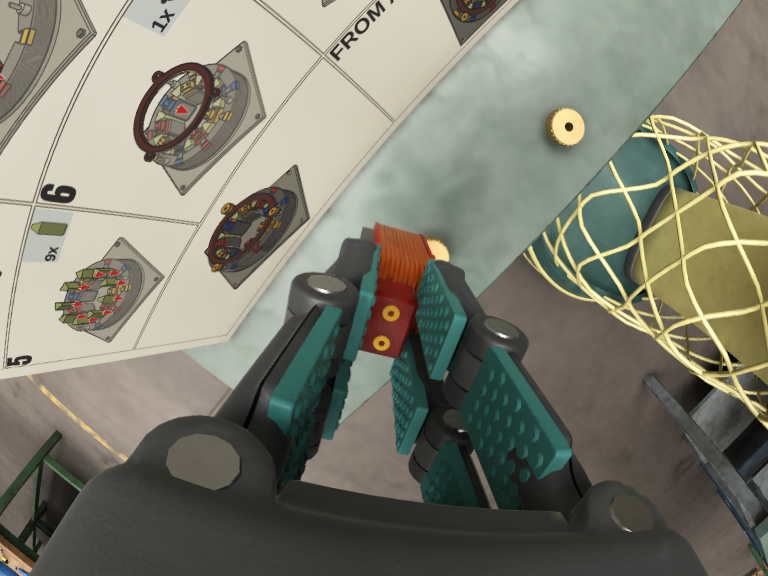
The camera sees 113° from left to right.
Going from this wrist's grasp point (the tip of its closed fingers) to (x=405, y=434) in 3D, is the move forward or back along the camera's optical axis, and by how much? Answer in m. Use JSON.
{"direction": "back", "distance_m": 0.019}

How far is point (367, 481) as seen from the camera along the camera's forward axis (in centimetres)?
152.0

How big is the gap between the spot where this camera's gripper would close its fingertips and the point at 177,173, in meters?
0.11

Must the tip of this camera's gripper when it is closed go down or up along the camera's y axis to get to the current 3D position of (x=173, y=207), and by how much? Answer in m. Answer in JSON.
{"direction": "up", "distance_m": 0.053}

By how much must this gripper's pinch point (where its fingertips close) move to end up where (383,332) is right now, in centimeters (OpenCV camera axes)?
(-0.1, -0.1, 0.6)

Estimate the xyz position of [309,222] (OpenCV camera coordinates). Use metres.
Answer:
(-0.050, -0.044, 0.254)

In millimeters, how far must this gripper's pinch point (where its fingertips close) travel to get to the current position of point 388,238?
60

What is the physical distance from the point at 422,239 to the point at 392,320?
0.240 feet

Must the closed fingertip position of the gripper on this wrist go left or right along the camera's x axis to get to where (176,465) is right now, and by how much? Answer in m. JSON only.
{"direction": "left", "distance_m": 0.022}

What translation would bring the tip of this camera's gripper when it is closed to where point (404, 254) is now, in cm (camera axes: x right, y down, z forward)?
(0.8, -3.0, 3.0)

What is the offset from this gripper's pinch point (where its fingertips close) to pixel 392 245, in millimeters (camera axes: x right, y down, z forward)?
(3, -34, 37)

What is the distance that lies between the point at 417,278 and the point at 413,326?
20 mm

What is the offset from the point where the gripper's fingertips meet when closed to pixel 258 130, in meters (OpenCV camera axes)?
(-0.058, -0.087, 0.032)

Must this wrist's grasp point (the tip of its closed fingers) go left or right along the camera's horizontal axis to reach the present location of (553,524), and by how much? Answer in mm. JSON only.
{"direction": "right", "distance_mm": 22}

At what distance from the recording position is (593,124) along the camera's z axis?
237mm

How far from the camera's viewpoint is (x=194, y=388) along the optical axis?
4.422ft

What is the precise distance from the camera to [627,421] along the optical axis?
56.00 inches

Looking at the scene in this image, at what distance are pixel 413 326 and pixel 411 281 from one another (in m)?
0.02

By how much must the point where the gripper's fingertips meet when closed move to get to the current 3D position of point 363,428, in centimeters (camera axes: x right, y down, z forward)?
(-7.8, 51.4, 127.4)

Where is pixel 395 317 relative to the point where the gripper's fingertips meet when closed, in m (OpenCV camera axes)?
(0.003, -0.006, 0.003)
